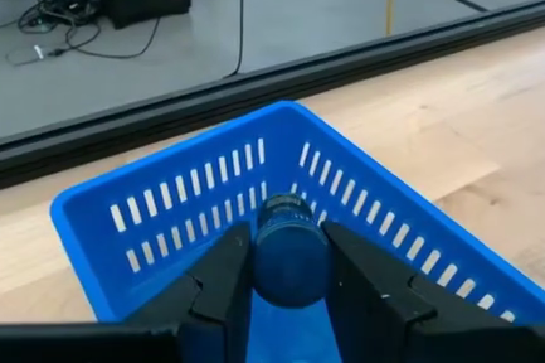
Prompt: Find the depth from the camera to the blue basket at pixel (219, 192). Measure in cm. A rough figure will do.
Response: about 19 centimeters

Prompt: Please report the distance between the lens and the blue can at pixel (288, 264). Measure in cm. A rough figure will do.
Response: about 9 centimeters

